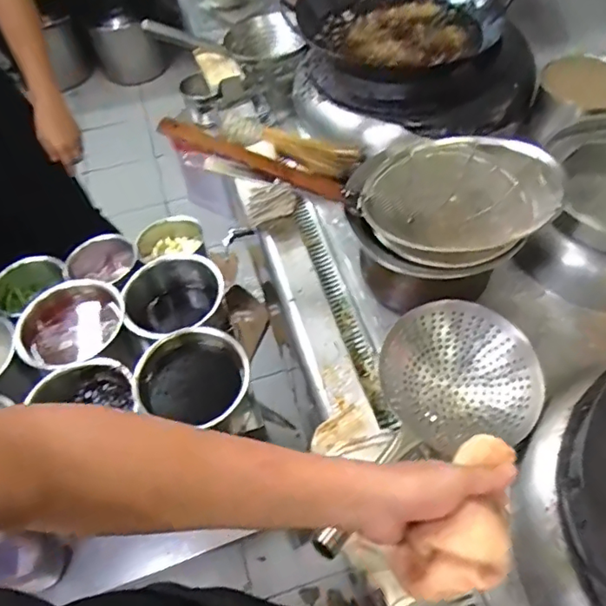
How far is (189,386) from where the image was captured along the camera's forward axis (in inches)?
29.82

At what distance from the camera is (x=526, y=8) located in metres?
1.521

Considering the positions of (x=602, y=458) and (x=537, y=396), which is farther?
(x=537, y=396)

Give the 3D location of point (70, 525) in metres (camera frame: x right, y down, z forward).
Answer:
(-0.155, 0.149, 0.359)

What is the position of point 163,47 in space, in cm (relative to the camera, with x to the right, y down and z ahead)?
(-59.1, -108.4, 225.3)

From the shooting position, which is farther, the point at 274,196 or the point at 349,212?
the point at 274,196

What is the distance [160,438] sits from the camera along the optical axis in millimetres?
384

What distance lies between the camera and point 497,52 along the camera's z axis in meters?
1.057

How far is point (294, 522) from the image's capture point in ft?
1.337

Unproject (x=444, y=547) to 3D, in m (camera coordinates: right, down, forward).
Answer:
(0.113, 0.194, 0.427)

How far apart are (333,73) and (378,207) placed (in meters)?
0.439

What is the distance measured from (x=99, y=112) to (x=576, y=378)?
218.3 cm

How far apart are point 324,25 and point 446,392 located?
0.812 meters

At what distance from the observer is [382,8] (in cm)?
114.0

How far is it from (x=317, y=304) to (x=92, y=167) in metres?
1.608

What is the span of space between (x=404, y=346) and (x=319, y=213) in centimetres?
38.5

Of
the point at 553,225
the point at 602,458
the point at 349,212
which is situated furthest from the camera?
the point at 553,225

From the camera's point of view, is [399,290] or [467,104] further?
[467,104]

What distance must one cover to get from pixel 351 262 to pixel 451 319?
25.4 centimetres

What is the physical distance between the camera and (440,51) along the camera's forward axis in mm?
1079

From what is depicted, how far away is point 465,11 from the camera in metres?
1.118

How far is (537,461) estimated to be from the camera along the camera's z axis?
0.706 metres

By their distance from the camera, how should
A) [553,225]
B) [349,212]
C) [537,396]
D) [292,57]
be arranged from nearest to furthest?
[537,396] → [349,212] → [553,225] → [292,57]
